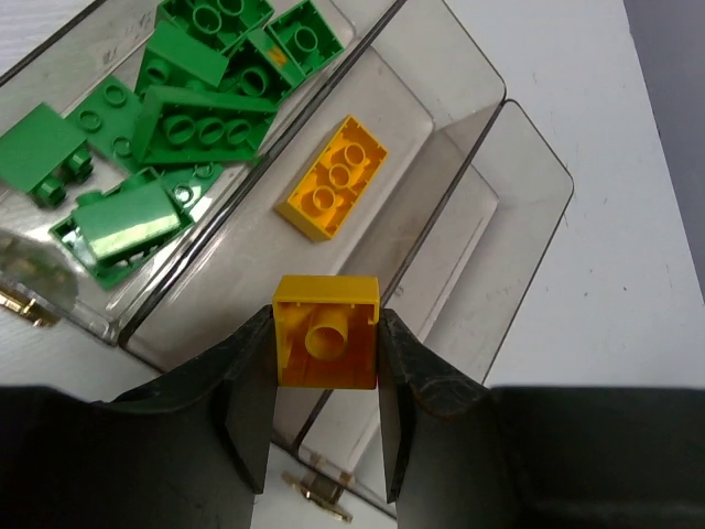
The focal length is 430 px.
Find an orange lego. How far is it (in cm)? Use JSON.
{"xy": [336, 176], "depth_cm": 23.6}
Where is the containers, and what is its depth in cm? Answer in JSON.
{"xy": [474, 143], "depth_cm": 23.3}
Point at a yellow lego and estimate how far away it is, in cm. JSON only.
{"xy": [326, 351], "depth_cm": 13.4}
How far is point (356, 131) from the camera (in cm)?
23.9
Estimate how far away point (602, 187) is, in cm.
39.0
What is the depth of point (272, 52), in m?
0.204
